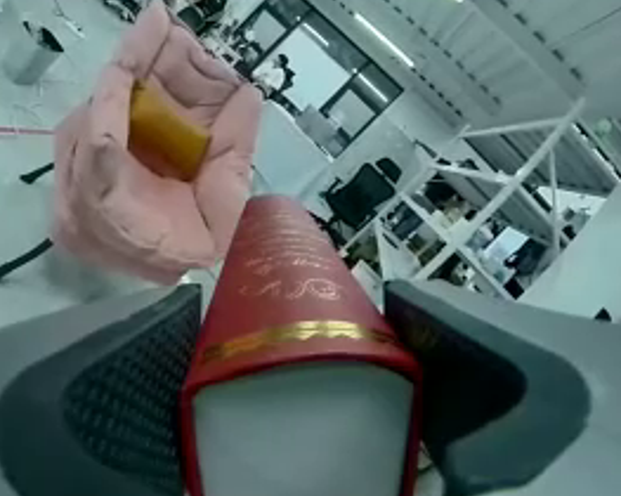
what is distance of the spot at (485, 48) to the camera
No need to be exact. Looking through the camera, the spot at (485, 48) is about 338 centimeters away.
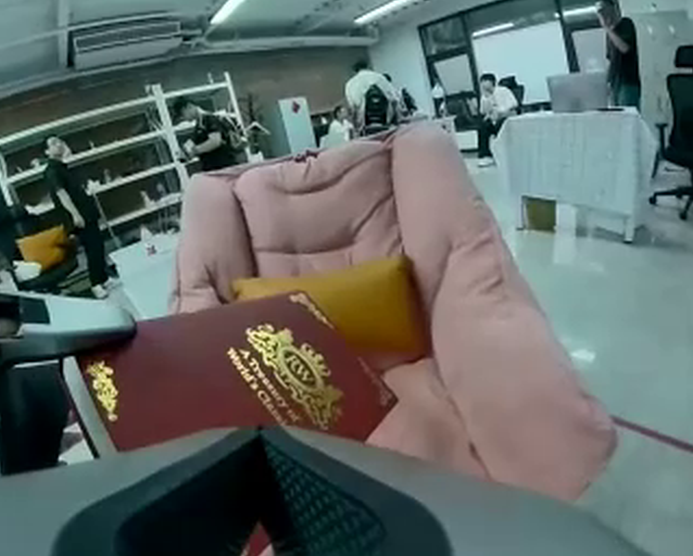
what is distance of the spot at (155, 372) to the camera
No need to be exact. Looking through the camera, the spot at (155, 372) is about 19 centimeters away.
